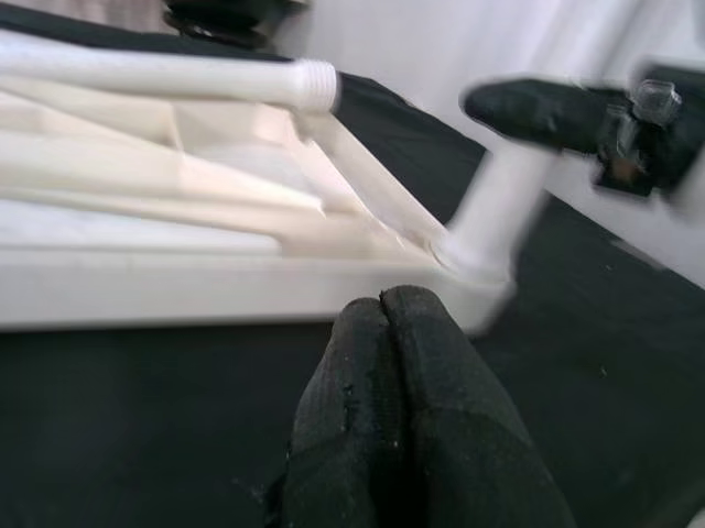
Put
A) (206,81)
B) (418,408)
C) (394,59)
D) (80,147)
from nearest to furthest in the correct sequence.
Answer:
(418,408) → (80,147) → (206,81) → (394,59)

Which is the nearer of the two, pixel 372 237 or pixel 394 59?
pixel 372 237

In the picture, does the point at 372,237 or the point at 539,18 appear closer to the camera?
the point at 372,237

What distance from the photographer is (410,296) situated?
0.09m

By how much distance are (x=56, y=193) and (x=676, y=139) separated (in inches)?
11.99

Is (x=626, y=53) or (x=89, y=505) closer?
(x=89, y=505)

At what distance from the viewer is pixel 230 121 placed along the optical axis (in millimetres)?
402

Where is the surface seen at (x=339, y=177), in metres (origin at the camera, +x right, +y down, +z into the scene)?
(-0.012, -0.068, 0.342)

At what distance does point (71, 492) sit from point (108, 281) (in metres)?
0.08

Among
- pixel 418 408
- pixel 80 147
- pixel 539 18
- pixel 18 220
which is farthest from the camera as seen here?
pixel 539 18

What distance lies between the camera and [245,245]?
0.743 feet

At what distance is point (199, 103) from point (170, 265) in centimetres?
25.5

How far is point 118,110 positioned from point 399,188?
0.23 meters

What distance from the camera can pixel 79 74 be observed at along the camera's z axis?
352 millimetres

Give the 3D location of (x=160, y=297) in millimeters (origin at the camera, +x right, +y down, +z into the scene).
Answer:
(-90, 14, 206)

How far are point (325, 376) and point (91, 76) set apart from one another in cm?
39.4

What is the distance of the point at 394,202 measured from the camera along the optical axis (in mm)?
335

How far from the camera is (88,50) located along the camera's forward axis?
1.184ft

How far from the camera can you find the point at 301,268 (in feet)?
0.73

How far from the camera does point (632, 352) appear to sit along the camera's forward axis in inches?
12.63

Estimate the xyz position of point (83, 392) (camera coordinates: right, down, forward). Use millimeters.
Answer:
(-107, 49, 174)

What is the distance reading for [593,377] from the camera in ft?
0.92

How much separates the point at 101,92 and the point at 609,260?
497mm
